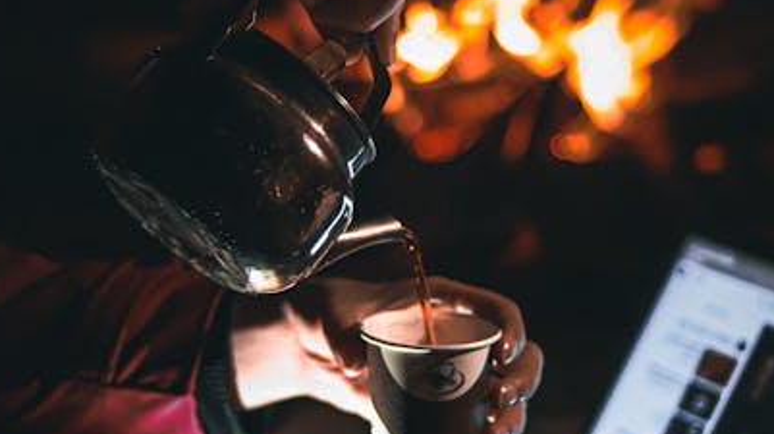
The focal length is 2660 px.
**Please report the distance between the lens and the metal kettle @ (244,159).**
4.0 ft

